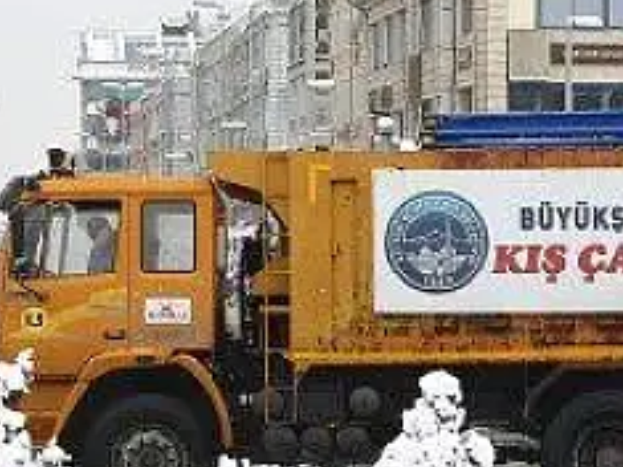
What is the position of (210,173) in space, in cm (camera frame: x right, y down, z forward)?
(-79, -47, 2152)

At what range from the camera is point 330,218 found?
21.4m

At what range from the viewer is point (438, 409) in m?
13.7

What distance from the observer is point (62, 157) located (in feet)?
74.5

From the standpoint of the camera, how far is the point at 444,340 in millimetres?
21419

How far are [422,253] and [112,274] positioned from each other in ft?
7.89

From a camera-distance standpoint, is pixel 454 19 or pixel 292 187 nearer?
pixel 292 187

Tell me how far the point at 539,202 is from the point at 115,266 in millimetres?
3313

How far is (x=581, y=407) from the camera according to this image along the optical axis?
21316 mm

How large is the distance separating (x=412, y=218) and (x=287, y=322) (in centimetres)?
127

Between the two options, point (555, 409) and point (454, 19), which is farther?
point (454, 19)

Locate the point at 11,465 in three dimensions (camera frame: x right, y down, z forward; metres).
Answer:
(-1.40, 1.08, 12.76)

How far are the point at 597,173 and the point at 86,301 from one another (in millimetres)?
4075

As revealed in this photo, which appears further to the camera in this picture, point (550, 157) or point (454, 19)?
point (454, 19)

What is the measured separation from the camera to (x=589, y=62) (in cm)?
7420

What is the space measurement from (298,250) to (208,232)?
0.71 meters

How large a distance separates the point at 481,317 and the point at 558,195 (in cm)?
111

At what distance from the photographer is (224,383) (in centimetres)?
2163

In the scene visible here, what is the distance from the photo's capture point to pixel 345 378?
70.1ft

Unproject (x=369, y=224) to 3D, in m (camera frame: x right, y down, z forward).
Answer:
(0.45, -0.07, 21.32)

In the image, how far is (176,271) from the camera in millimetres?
21255
